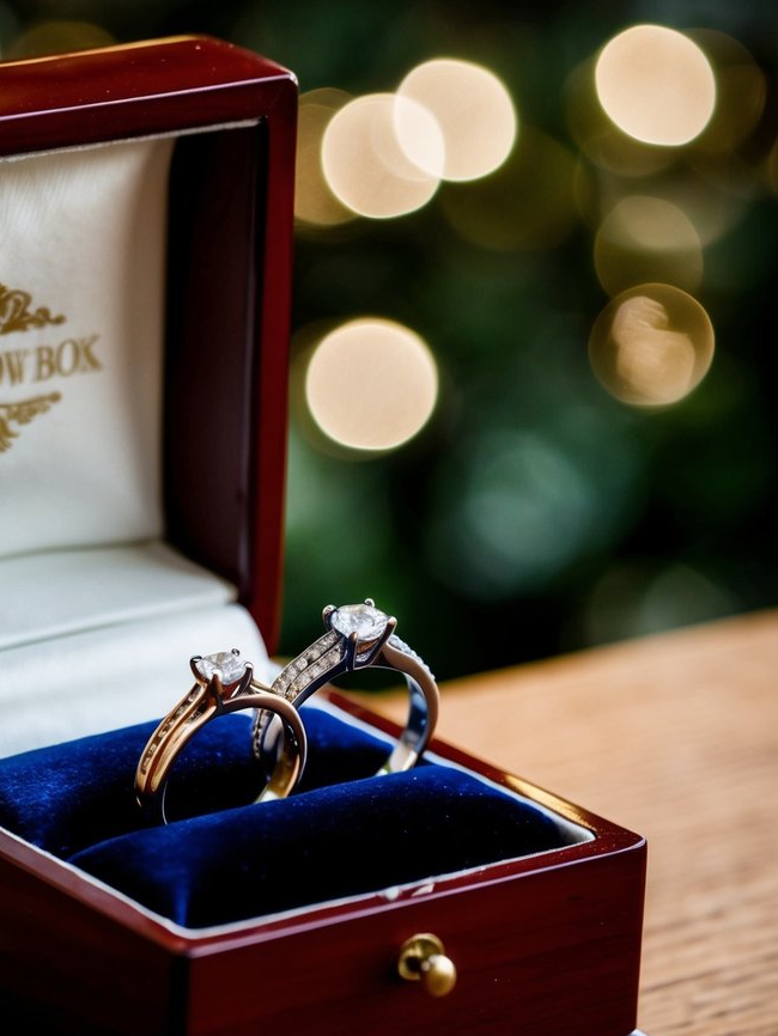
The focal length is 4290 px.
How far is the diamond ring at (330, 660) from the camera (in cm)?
47.4
